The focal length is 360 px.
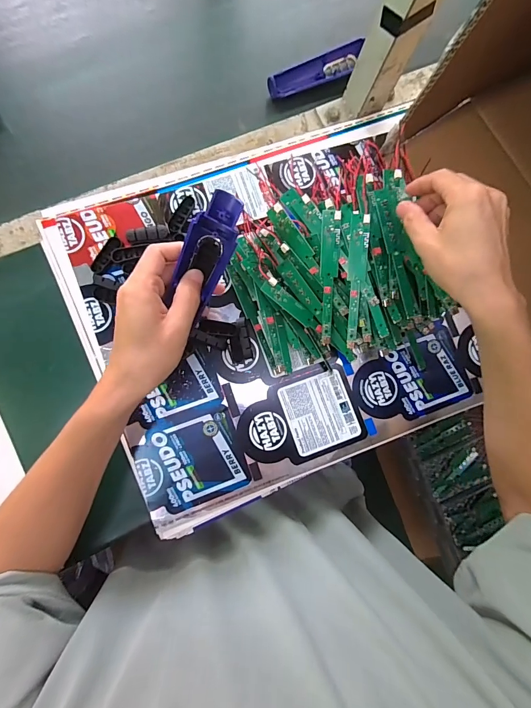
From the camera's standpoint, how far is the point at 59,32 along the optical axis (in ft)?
1.495

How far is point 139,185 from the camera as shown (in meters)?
0.427

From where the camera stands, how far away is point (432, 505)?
2.591ft

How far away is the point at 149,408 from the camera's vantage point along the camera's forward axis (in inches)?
15.71

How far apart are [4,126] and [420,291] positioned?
21.17 inches

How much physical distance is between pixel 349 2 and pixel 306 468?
24.79 inches

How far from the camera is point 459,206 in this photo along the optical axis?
292mm

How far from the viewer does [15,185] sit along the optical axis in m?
0.451

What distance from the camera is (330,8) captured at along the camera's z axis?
1.611 ft

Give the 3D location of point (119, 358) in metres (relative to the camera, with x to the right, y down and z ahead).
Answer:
(-0.119, 0.004, 0.290)

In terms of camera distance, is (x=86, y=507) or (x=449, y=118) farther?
(x=449, y=118)

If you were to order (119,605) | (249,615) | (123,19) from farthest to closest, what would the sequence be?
(123,19) → (119,605) → (249,615)

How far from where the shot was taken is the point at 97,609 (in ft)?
1.101

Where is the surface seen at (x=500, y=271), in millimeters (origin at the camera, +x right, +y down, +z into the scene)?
(189, -66, 287)

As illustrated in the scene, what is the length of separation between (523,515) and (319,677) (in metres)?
0.224

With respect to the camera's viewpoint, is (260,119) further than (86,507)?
Yes

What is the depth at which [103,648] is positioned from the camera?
28.4 cm

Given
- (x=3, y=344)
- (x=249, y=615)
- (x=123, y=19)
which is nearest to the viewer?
(x=249, y=615)

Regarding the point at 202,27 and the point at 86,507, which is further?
the point at 202,27

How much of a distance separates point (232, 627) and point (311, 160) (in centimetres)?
50.1

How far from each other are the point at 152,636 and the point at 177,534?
0.108 metres

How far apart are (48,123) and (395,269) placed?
0.464 meters

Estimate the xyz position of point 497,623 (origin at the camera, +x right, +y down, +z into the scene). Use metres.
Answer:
(0.176, 0.205, 0.270)
